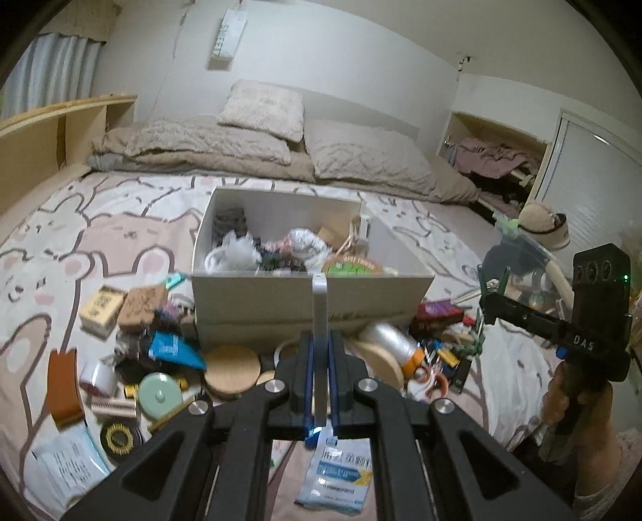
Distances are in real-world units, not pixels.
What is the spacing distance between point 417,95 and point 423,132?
28.0 cm

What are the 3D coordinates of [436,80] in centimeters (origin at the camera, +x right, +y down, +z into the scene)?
(78.6, -130.0, 111.2)

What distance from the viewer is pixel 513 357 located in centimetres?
36.2

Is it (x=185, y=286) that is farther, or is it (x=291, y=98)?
(x=291, y=98)

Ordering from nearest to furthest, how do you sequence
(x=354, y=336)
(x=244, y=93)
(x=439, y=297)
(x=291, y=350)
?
(x=291, y=350)
(x=354, y=336)
(x=439, y=297)
(x=244, y=93)

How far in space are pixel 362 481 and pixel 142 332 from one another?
11.54 inches

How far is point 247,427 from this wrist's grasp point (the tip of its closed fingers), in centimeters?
7.6

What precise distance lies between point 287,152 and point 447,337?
88.7cm

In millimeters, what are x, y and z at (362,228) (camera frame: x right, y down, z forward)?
(85, -92, 475)

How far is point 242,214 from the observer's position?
433 millimetres

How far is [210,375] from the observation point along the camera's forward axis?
0.235m

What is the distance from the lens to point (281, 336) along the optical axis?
11.41 inches

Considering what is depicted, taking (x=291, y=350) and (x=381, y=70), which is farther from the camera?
(x=381, y=70)

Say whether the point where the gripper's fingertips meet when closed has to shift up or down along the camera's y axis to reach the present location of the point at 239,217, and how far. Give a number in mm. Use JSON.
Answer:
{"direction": "up", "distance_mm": 140}

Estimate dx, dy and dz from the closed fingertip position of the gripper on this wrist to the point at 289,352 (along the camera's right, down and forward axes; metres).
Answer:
(-0.035, 0.057, 0.154)

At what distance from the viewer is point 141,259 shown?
0.372 meters

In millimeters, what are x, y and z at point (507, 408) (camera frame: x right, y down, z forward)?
(302, 214, 264)

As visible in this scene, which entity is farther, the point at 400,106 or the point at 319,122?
the point at 400,106

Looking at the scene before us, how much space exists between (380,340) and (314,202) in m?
0.301

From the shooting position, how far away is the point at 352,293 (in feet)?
0.939

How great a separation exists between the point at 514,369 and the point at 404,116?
152.9 cm

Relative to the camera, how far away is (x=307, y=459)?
0.639 feet

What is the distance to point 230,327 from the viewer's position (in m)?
0.263

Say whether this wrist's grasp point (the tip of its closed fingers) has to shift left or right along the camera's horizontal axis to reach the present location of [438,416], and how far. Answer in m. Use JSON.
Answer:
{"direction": "right", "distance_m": 0.037}

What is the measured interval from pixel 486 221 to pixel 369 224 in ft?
3.769

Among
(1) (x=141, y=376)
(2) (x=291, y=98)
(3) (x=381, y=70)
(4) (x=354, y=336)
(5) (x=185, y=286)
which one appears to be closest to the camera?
(1) (x=141, y=376)

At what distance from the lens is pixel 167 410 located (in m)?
0.185
